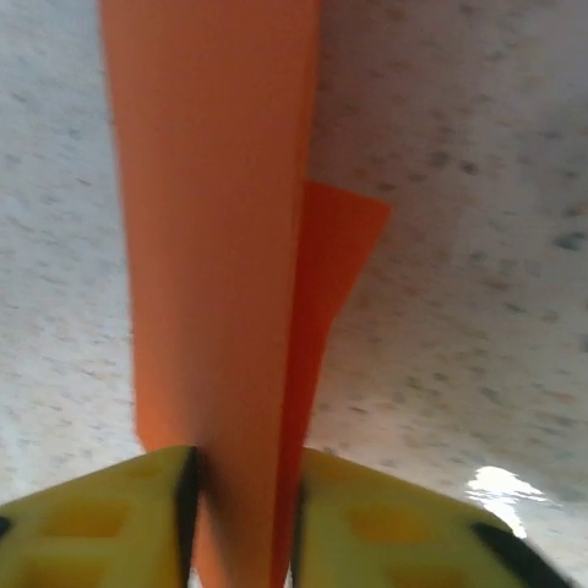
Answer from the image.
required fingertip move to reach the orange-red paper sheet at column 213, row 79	Left by 0.006 meters, then up by 0.068 meters, then forward by 0.042 meters.
